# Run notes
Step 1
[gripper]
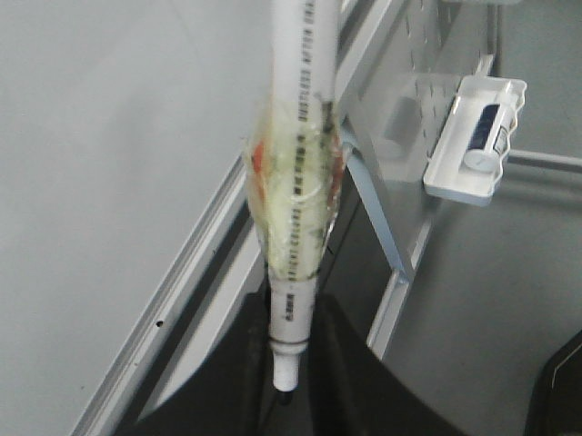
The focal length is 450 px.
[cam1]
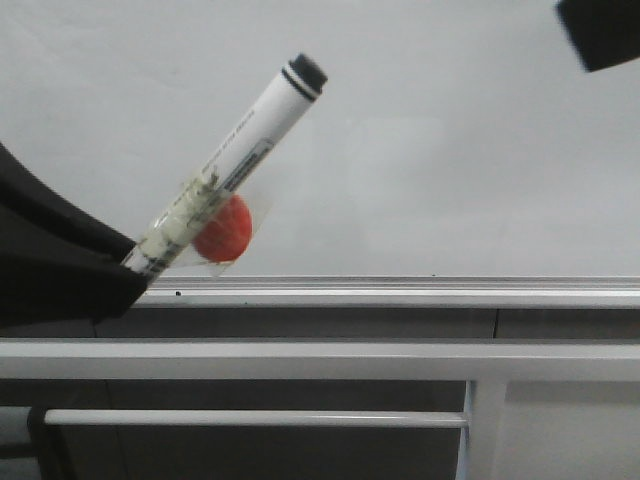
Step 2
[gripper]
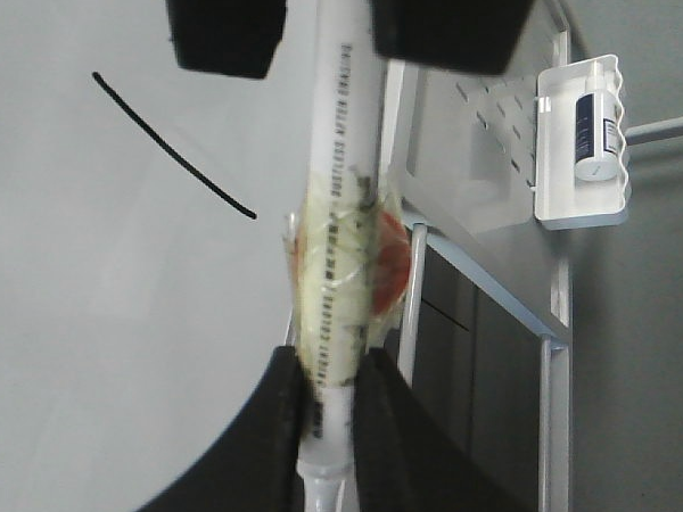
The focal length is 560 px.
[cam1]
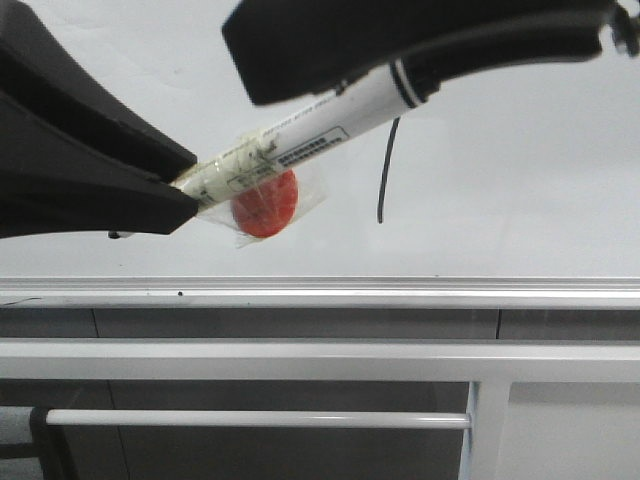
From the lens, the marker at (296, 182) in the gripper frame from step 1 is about 8.7 centimetres away.
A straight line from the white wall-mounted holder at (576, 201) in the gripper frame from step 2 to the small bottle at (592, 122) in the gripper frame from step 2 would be 8.2 centimetres long.
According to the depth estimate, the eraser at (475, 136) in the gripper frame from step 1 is 57.3 centimetres from the camera.
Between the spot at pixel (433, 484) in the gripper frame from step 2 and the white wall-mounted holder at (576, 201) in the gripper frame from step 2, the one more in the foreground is the spot at pixel (433, 484) in the gripper frame from step 2.
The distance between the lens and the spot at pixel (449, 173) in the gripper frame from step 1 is 57.3 centimetres.
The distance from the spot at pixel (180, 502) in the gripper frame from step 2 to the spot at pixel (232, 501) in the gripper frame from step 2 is 0.6 centimetres.
